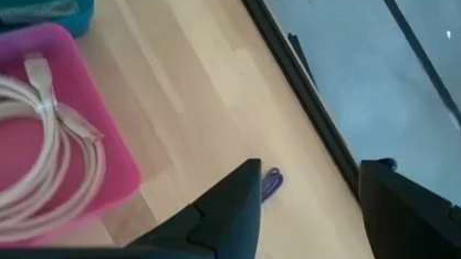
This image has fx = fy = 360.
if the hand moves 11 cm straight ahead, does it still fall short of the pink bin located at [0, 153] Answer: yes
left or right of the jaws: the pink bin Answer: left
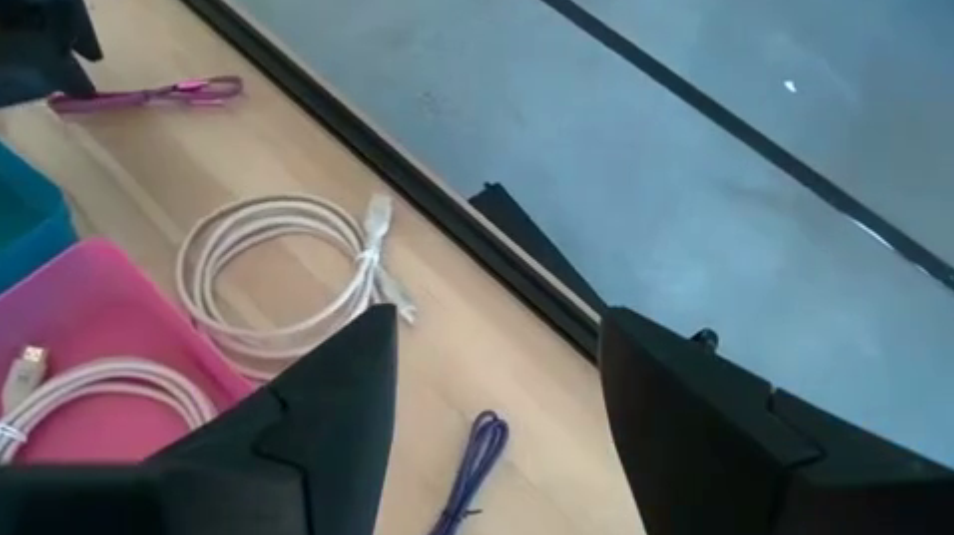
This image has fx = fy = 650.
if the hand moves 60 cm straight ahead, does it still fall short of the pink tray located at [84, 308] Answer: no
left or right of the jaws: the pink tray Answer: left
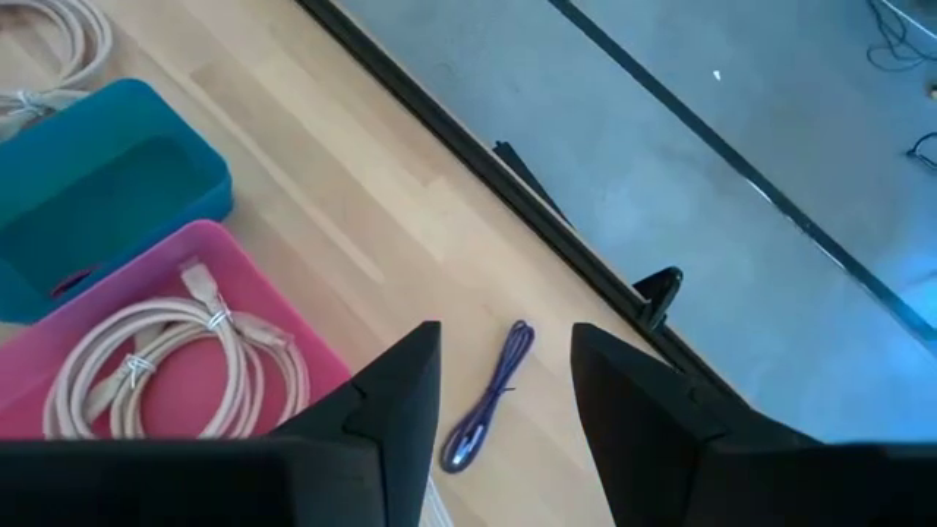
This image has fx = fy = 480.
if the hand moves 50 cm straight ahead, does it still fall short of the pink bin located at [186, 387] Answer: no
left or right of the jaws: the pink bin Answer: left
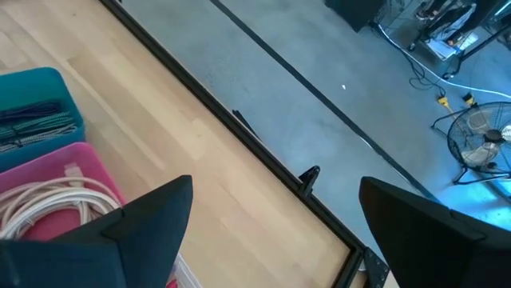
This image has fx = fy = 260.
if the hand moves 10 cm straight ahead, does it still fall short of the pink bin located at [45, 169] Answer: yes
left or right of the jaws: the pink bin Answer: left
